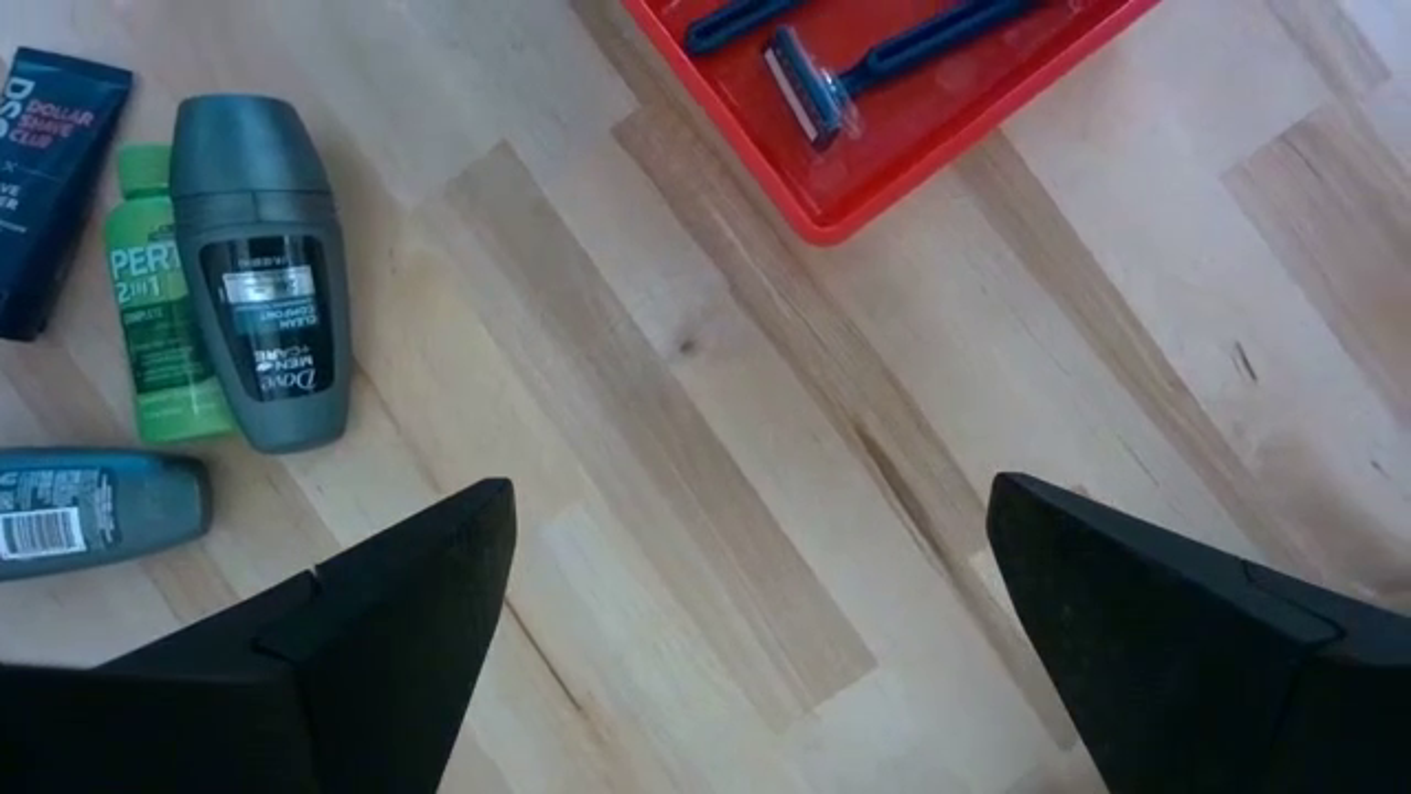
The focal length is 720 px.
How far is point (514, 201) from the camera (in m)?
0.240
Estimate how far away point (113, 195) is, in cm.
25.3
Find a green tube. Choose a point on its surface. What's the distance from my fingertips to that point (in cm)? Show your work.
Where the fingertips would meet: pixel (776, 519), depth ≈ 10.9 cm
Green tube: pixel (146, 331), depth ≈ 22.8 cm
Forward = object depth − fingertip depth = 22.8 − 10.9 = 11.9 cm
Right of the fingertips ≈ -19.1 cm
Down from the fingertips ≈ -4.0 cm
Distance = √(forward² + right² + down²) = √(11.9² + (-19.1)² + (-4.0)²) = 22.9 cm
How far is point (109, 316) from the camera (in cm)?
25.7
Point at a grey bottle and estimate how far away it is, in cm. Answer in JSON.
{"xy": [261, 263], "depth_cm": 21.2}
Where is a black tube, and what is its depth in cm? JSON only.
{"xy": [45, 129], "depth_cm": 24.5}
